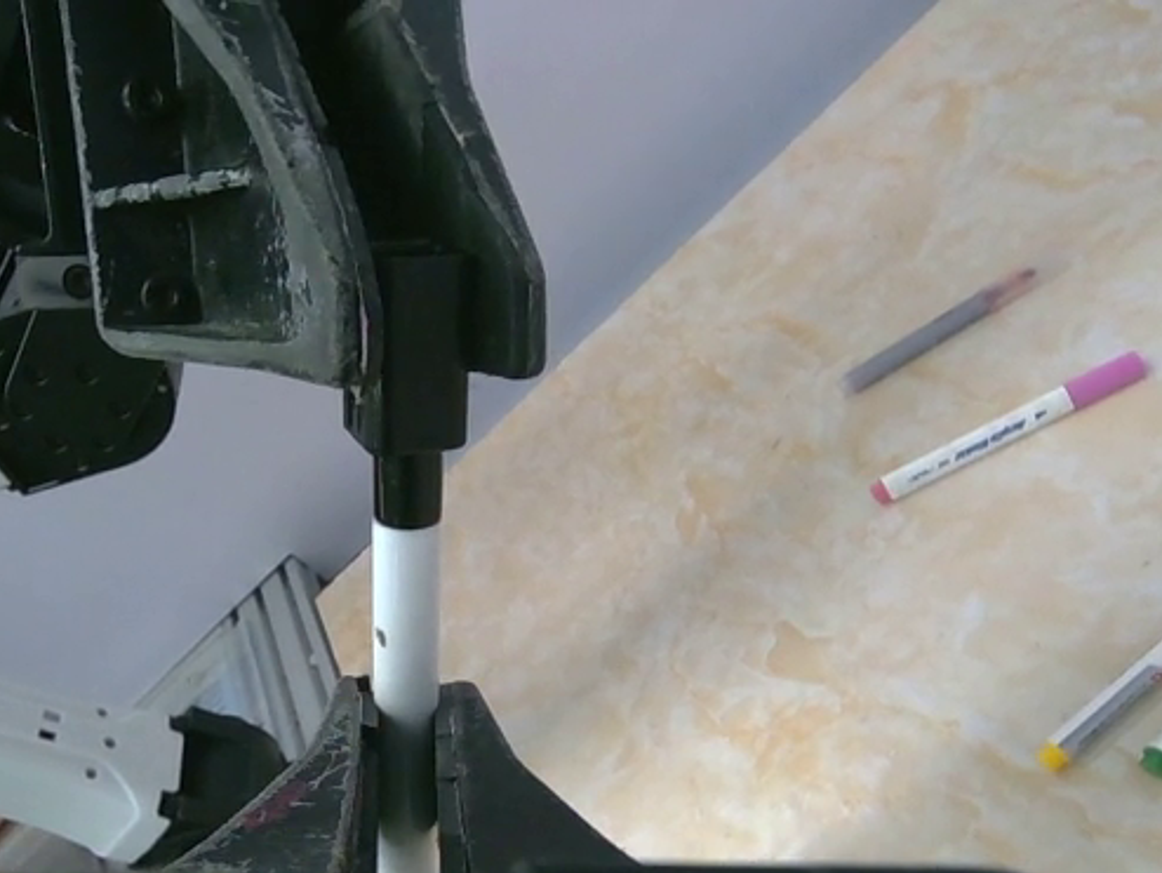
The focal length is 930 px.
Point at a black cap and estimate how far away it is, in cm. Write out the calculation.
Position in the image: (419, 354)
Edges: (405, 248), (405, 455)
Size in the image = 455 - 248 = 207 px
True size: about 2.2 cm
Depth = focal length * true size / size in the image = 930 * 2.2 / 207 = 9.9 cm
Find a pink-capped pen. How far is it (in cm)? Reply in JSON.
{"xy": [1012, 424], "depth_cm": 42.7}
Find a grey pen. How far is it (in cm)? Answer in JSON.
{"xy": [942, 330], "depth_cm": 48.3}
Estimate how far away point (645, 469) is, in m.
0.576
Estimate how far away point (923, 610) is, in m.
0.417
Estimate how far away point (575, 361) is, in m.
0.679
